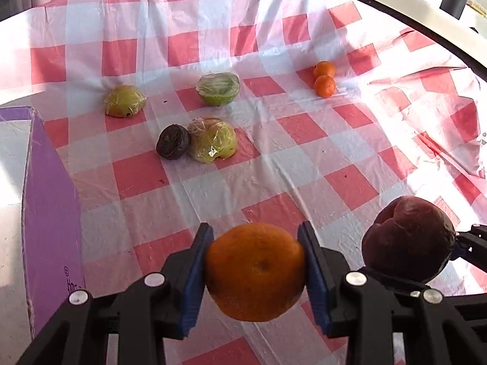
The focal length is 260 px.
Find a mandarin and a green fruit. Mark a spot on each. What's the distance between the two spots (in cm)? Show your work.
Mandarin: pixel (254, 263), depth ≈ 9.0 cm
Green fruit: pixel (218, 89), depth ≈ 34.5 cm
Gap in the image plane ≈ 14.7 cm
Depth gap = 34.5 - 9.0 = 25.5 cm
Straight-line distance = √(gap in the image plane² + depth gap²) = √(14.7² + 25.5²) = 29.4 cm
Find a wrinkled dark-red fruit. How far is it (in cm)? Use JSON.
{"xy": [408, 242], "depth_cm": 13.2}
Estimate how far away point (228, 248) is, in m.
0.09
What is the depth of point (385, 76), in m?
0.42
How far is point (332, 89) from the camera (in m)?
0.42
